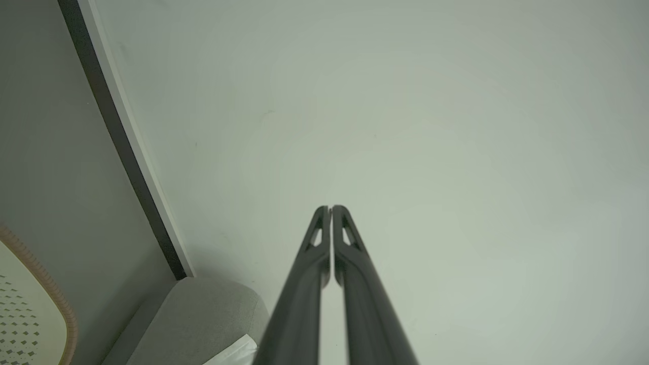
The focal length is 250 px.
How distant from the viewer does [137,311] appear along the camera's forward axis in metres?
0.604

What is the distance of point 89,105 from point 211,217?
14.38 inches

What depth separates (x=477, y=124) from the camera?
546 millimetres

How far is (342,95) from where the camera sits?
1.727ft

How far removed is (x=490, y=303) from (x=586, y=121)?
650 mm

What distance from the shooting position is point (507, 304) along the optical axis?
2.839ft

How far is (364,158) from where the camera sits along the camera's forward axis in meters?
0.600

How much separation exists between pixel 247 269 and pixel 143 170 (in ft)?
1.365

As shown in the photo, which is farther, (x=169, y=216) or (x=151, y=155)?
(x=169, y=216)

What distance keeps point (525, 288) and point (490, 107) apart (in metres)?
0.671

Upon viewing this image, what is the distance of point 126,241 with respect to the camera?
0.622 m

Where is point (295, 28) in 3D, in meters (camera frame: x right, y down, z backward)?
(-0.051, -0.310, -0.464)

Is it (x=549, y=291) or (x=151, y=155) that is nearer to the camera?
(x=151, y=155)

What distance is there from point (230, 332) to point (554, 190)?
2.854ft

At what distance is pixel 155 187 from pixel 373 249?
61.6 cm

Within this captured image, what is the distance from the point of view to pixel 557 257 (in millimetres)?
739

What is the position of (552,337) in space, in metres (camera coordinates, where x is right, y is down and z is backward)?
(0.946, 0.595, -0.962)

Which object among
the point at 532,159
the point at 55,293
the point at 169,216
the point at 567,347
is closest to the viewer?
the point at 55,293

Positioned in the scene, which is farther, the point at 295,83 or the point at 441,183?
the point at 441,183

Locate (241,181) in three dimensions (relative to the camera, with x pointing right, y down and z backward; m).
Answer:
(-0.208, -0.029, -0.639)

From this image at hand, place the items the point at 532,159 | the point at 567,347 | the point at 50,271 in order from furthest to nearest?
the point at 567,347 > the point at 532,159 > the point at 50,271

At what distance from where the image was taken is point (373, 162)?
1.987 ft

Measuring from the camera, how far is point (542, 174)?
59.7cm
